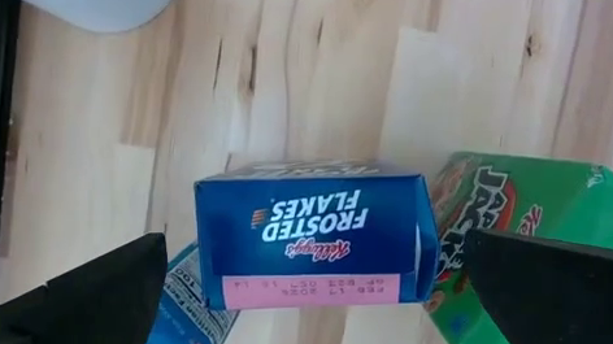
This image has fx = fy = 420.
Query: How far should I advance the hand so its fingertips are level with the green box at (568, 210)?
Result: 0.8 inches
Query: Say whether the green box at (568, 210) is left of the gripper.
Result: nope
